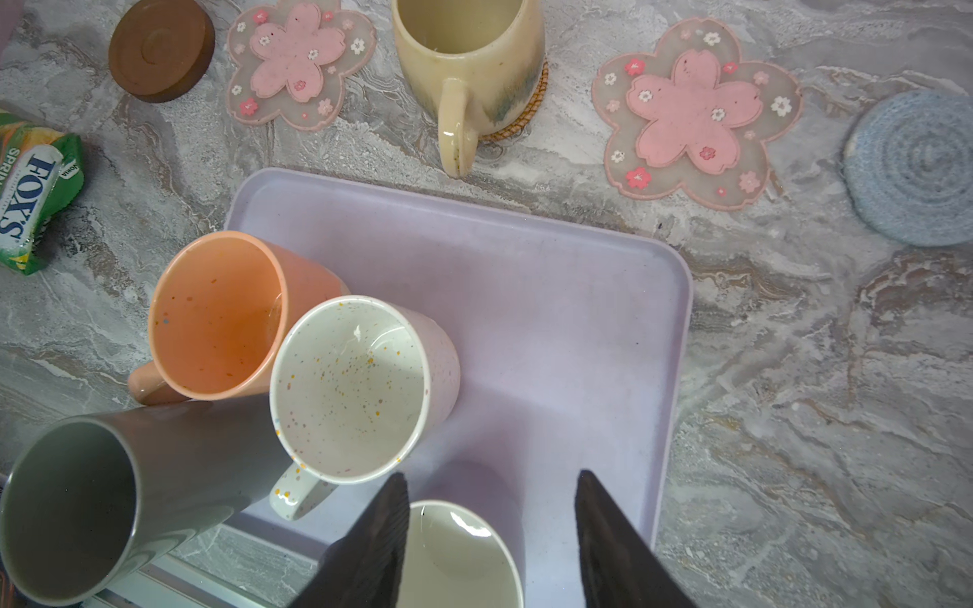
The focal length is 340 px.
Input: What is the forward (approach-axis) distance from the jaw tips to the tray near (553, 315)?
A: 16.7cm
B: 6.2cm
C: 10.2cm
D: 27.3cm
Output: A
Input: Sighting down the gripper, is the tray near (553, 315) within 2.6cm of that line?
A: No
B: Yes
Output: A
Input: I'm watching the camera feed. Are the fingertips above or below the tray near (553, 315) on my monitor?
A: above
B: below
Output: B
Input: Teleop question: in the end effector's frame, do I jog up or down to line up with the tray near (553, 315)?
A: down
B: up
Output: A
